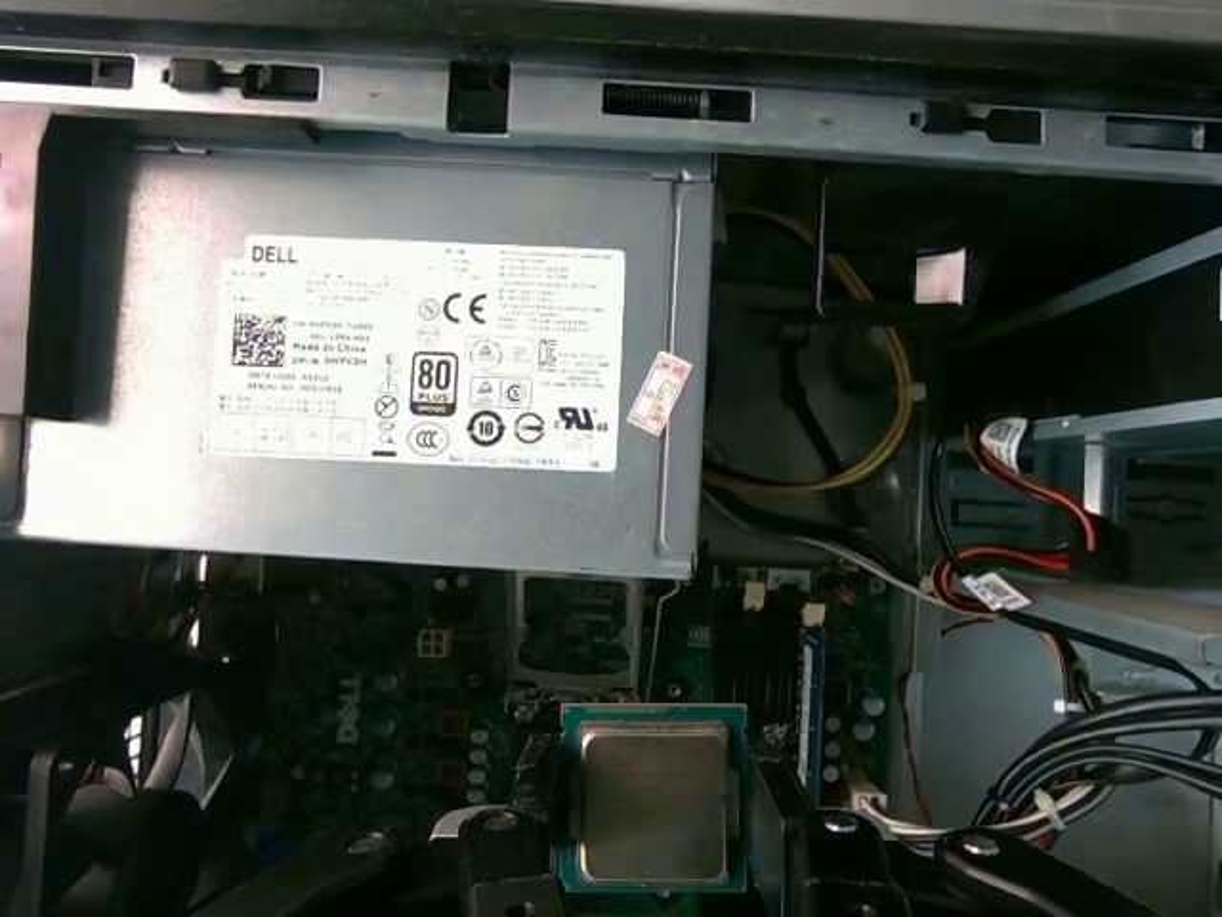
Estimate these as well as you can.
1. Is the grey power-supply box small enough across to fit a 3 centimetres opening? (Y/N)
N
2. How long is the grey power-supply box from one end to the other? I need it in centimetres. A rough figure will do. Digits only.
12
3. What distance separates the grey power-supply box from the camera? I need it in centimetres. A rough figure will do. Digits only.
14
